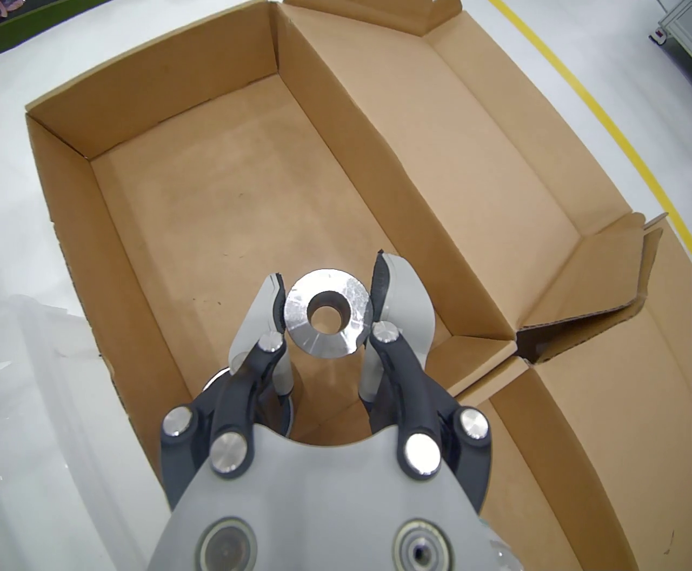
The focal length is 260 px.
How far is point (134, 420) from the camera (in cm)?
13.3
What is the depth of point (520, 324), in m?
0.149
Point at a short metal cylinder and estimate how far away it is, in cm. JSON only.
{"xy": [311, 288], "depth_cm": 11.4}
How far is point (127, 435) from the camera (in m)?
0.130
